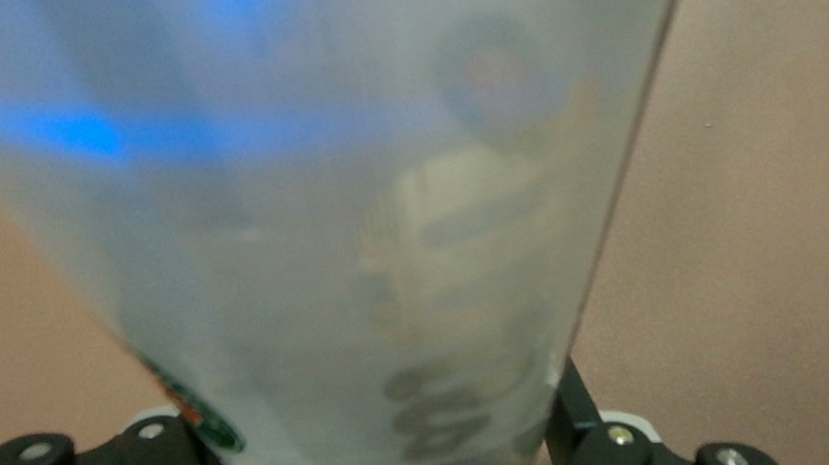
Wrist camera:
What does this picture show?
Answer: A blurry, cloudy grey plastic-looking item with a blue glare and faint printed markings fills much of the view, with black gripper parts at the bottom and a plain tan surface behind.
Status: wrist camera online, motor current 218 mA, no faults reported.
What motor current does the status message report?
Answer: The reported motor current is 218 mA.
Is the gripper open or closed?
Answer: It looks open, with its black jaws spread apart at the bottom left and right.
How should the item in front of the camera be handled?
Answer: Hold it gently and steadily, since it looks like thin plastic that could crease or slip.
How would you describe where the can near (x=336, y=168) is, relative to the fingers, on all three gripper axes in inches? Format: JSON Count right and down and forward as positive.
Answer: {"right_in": -0.3, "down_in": -2.8, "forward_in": -2.4}
